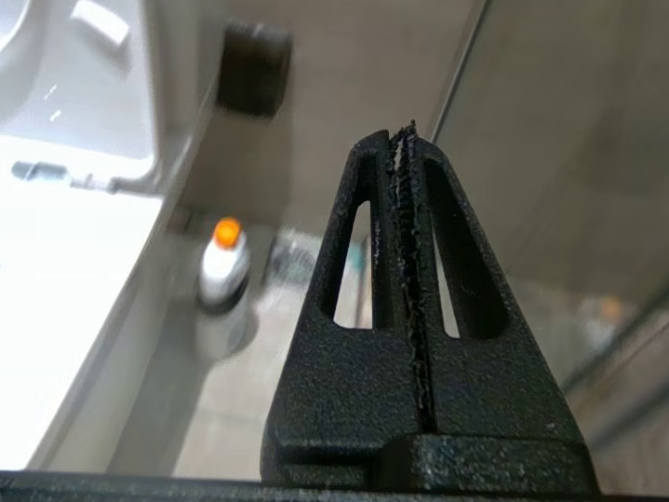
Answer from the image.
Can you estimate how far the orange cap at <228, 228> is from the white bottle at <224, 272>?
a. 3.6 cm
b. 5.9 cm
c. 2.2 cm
b.

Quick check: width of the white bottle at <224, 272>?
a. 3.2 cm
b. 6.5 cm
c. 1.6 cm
b.

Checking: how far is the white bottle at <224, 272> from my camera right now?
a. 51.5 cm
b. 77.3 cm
b.

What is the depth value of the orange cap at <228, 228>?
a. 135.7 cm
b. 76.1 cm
b.

